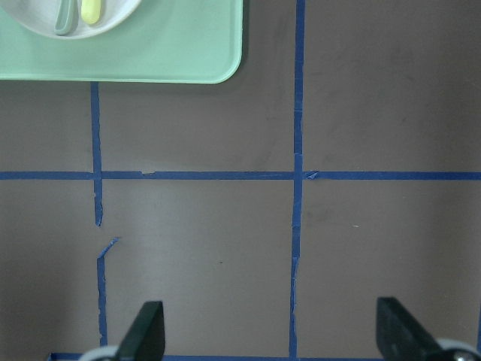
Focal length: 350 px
For the fingertips to be even with the plate near column 35, row 14, the arm must advance 26.4 centimetres.
The left-right offset of the plate near column 35, row 14 with respect to the end effector is 25.4 centimetres left.
In the end effector's frame, the plate near column 35, row 14's up/down displacement from the approach line is 22.5 centimetres up.
